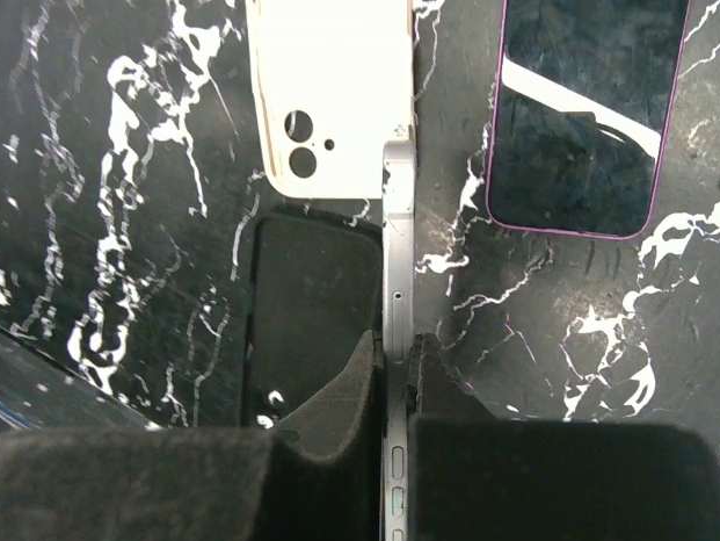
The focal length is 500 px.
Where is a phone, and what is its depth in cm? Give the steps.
Position in the image: (589, 60)
Opposite edges: (495, 102), (667, 121)
Size in the image = sqrt((667 - 495)**2 + (121 - 102)**2) = 173 px
Actual size ~ 7.0 cm
Distance from the camera = focal length * actual size / size in the image = 500 * 7.0 / 173 = 20.2 cm
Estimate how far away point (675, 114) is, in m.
0.21
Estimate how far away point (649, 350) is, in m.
0.24
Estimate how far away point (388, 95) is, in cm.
23.1
